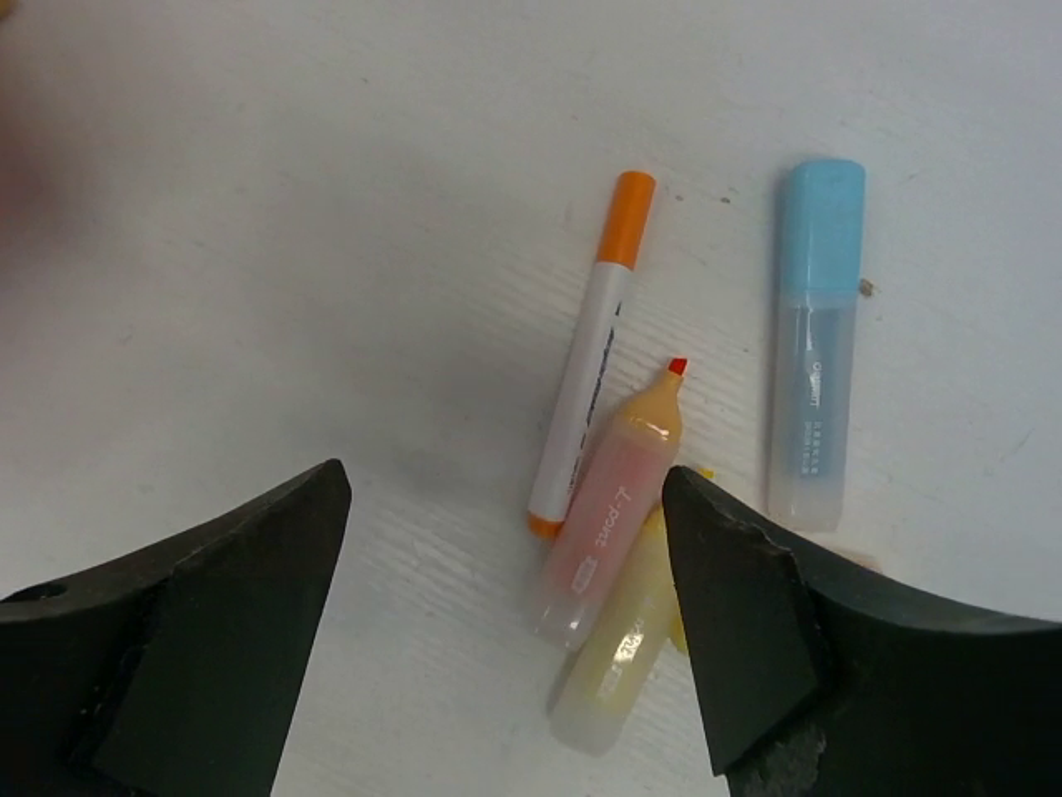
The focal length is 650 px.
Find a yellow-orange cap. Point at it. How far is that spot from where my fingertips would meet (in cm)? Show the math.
Where the fingertips would meet: at (503, 481), depth ≈ 14.9 cm
Yellow-orange cap: at (628, 215), depth ≈ 20.9 cm
Ahead = object depth - fingertip depth = 20.9 - 14.9 = 6.0 cm
Right of the fingertips ≈ 3.7 cm
Down from the fingertips ≈ -7.9 cm
Straight-line distance = sqrt(ahead^2 + right^2 + down^2) = sqrt(6.0^2 + 3.7^2 + (-7.9)^2) = 10.6 cm
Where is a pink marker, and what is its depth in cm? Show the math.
Pixel: (618, 493)
Edges: (552, 638), (680, 359)
Apparent size = sqrt((680 - 552)^2 + (638 - 359)^2) = 307 px
Actual size ≈ 10.3 cm
Distance = focal length * actual size / apparent size = 650 * 10.3 / 307 = 21.8 cm
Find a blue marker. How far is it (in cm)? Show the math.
Pixel: (823, 190)
Edges: (776, 343), (851, 348)
Apparent size = sqrt((851 - 776)^2 + (348 - 343)^2) = 75 px
Actual size ≈ 2.2 cm
Distance = focal length * actual size / apparent size = 650 * 2.2 / 75 = 19.1 cm
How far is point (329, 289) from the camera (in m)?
0.220
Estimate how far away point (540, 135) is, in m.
0.215
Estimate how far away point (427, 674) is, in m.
0.229
